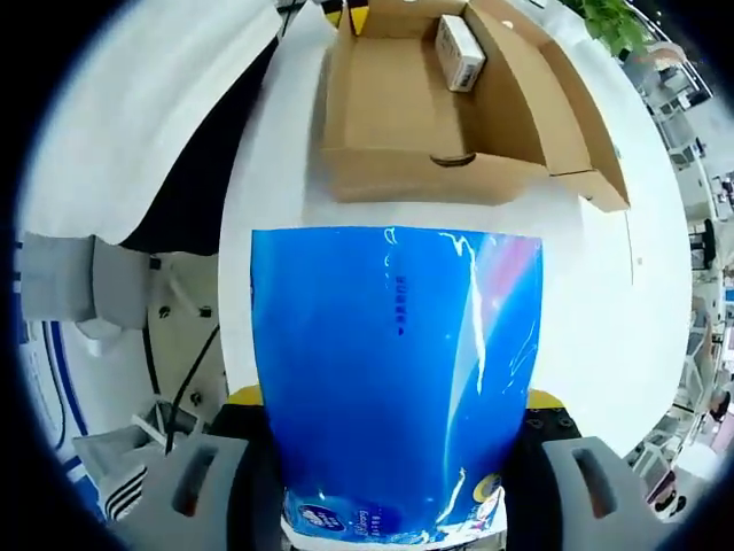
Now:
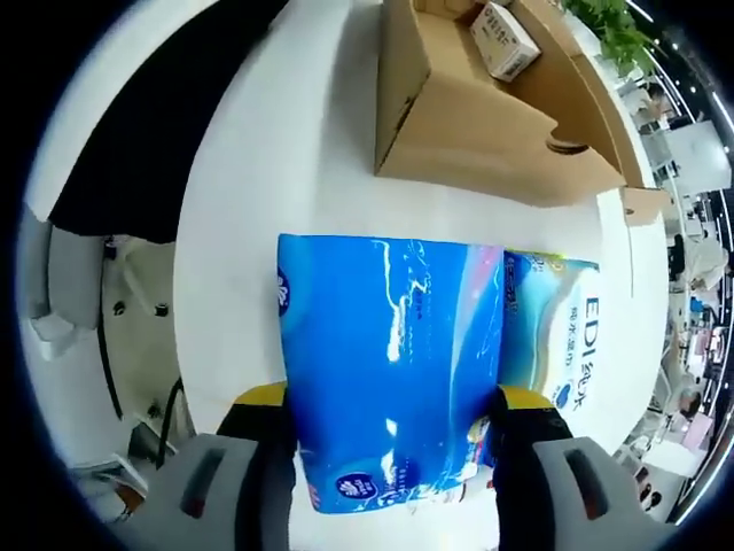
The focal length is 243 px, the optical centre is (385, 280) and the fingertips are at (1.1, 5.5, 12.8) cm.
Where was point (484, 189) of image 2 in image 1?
[437, 199]
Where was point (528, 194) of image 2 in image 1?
[470, 197]
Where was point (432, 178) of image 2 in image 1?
[390, 199]
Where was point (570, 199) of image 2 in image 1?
[507, 196]
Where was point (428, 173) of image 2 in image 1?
[385, 196]
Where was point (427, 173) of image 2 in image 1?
[384, 196]
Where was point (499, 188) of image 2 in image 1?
[446, 197]
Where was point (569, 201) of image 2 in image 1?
[508, 198]
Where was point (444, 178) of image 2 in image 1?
[400, 197]
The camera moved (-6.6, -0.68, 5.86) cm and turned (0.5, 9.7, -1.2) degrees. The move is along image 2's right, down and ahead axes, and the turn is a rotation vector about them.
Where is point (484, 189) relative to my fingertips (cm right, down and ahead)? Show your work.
Same point in image 1: (437, 199)
Lens distortion: too large to triangulate
Depth by eye ≈ 15.4 cm
Right of the camera ≈ 7.0 cm
Down from the camera ≈ -6.5 cm
Offset = (right, down, depth) - fingertips = (7.0, -6.5, 15.4) - (1.1, 5.5, 12.8) = (5.9, -12.0, 2.6) cm
Between the fingers? no
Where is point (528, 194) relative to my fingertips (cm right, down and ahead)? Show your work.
Same point in image 1: (470, 197)
Lens distortion: too large to triangulate
Depth by eye ≈ 15.0 cm
Right of the camera ≈ 10.6 cm
Down from the camera ≈ -6.4 cm
Offset = (right, down, depth) - fingertips = (10.6, -6.4, 15.0) - (1.1, 5.5, 12.8) = (9.5, -11.9, 2.2) cm
Between the fingers? no
